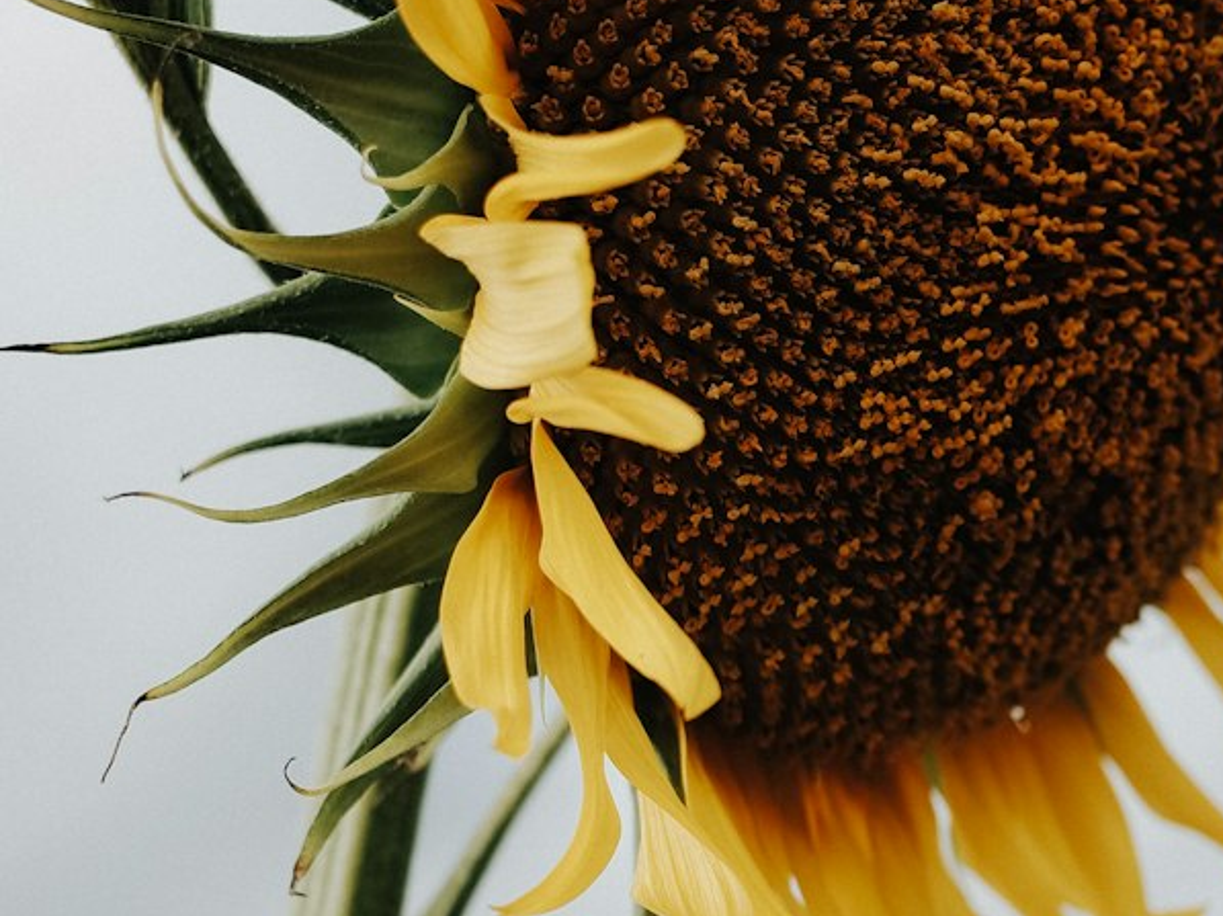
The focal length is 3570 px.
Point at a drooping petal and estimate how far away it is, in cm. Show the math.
Pixel: (611, 587)
Opposite edges: (533, 433), (701, 714)
Apparent size = √((701 − 533)² + (714 − 433)²) = 327 px
True size ≈ 4.1 cm
Distance = focal length × true size / apparent size = 3570 × 4.1 / 327 = 44.8 cm
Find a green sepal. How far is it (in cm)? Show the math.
Pixel: (304, 322)
Opposite edges: (11, 343), (447, 335)
Apparent size = √((447 − 11)² + (343 − 335)²) = 436 px
True size ≈ 5.4 cm
Distance = focal length × true size / apparent size = 3570 × 5.4 / 436 = 44.2 cm
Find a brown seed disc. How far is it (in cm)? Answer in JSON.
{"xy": [935, 119], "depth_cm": 46.0}
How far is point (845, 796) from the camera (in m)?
0.532
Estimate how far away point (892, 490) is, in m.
0.475
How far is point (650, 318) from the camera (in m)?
0.455
